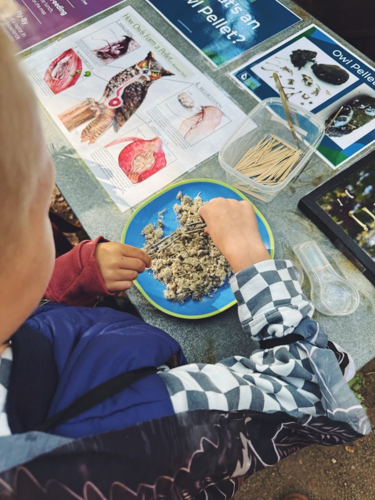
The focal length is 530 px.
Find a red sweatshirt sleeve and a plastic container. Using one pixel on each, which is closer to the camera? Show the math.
Red sweatshirt sleeve: pixel (77, 276), depth ~ 67.4 cm
Plastic container: pixel (263, 128), depth ~ 75.6 cm
Comparison: 67.4 < 75.6
Answer: red sweatshirt sleeve
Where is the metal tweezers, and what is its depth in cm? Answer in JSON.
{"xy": [173, 239], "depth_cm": 71.3}
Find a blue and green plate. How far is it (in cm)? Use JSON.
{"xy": [171, 225], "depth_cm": 72.5}
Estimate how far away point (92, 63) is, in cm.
84.4
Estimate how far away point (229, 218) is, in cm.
67.7
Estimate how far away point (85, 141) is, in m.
0.79
